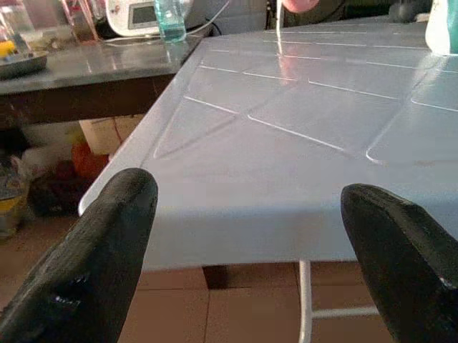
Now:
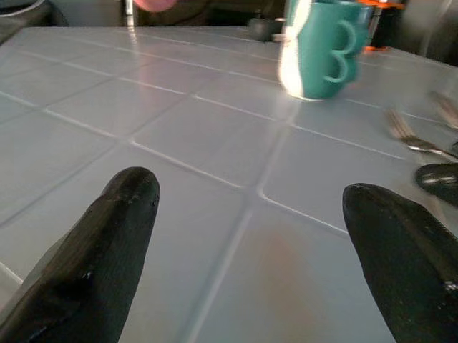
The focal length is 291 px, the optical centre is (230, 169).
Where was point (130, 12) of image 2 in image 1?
[278, 17]
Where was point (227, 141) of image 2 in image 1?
[378, 81]
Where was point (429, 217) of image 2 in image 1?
on the gripper
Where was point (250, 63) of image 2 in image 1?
[393, 39]
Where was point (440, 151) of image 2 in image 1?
out of view
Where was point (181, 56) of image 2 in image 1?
[327, 41]
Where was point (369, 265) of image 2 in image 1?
on the gripper
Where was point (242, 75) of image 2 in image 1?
[385, 47]
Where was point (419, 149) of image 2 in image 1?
out of view
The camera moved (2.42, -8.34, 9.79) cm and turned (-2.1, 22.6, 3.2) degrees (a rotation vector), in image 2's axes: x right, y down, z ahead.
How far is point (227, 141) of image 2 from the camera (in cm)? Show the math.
Same point in image 1: (378, 81)
Lens distortion: small
Corrected for the turn = (378, 81) rotated by (2.1, -22.6, -3.2) degrees = (248, 75)
Shift in y = 75 - 141 = -66 px
Pixels from centre = 75 - 169 = -94 px
Depth = (focal length * move down - pixels from centre * move ahead) / shift = (291 * (-8.34) - (-94) * 9.79) / (-66) = (-2426.94 - (-920.26)) / (-66) = -1506.68 / (-66) = 22.8 cm
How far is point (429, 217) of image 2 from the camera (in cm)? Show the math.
Same point in image 1: it moves with the camera, so can't triangulate
Depth: about 7.3 cm
